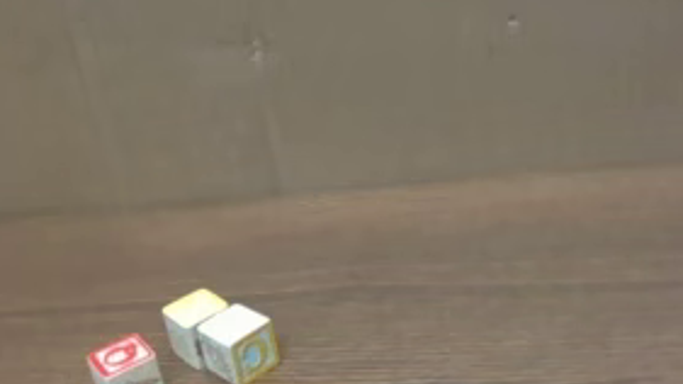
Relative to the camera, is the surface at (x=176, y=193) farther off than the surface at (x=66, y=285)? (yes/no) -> Yes.
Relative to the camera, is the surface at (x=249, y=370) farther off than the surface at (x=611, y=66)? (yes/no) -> No.
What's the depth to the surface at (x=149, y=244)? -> 24 inches.
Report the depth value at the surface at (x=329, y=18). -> 24 inches.
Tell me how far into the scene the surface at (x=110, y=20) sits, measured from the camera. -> 24 inches.
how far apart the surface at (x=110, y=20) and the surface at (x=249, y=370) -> 13 inches.
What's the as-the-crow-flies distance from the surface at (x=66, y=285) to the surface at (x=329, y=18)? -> 11 inches.
